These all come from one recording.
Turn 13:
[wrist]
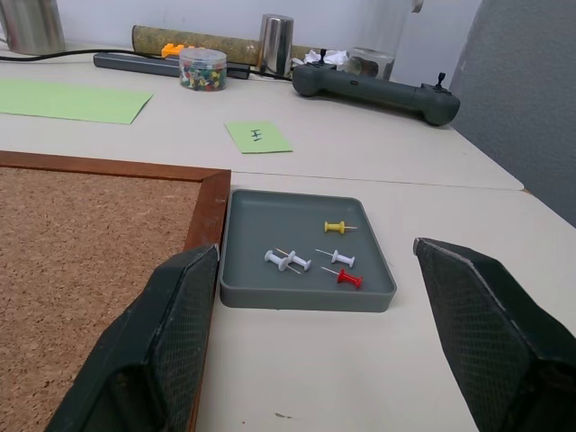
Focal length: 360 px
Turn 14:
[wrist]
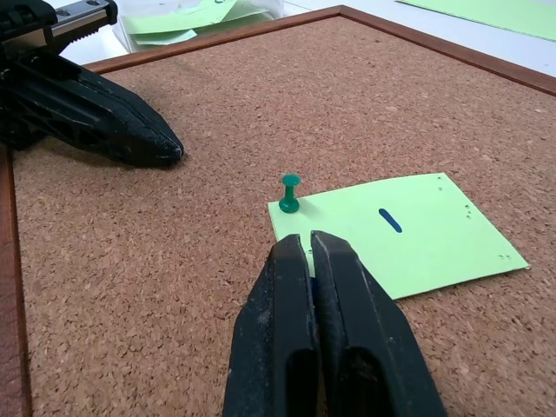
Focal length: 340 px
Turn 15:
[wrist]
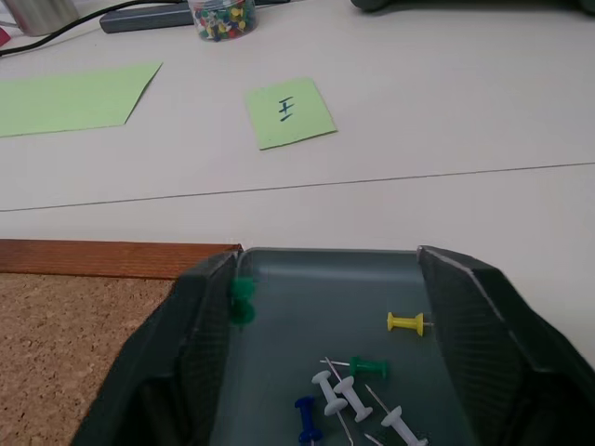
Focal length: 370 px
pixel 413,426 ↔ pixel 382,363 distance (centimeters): 2.2
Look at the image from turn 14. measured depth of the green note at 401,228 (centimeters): 12.2
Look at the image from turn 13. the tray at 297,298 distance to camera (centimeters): 19.0
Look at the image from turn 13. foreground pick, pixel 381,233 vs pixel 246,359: pixel 246,359
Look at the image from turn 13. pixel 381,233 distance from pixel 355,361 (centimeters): 12.4
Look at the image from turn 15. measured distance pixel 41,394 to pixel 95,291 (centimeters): 4.4
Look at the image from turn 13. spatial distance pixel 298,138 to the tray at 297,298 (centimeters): 24.1
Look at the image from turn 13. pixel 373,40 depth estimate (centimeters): 66.2
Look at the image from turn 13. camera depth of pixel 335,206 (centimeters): 27.9
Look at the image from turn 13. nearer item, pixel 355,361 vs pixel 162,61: pixel 355,361
